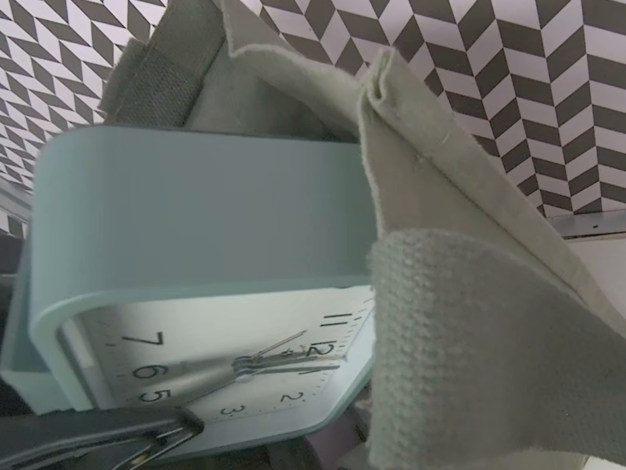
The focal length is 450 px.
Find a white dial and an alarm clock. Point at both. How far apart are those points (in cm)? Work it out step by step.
White dial: pixel (182, 350), depth ~ 13.9 cm
Alarm clock: pixel (195, 294), depth ~ 10.6 cm
Difference in the image plane ~ 2.2 cm
Depth difference = 13.9 - 10.6 = 3.3 cm
Distance = sqrt(difference in the image plane**2 + depth difference**2) = sqrt(2.2**2 + 3.3**2) = 4.0 cm
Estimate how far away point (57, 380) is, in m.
0.126
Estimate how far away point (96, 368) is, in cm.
12.7
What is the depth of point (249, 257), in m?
0.113
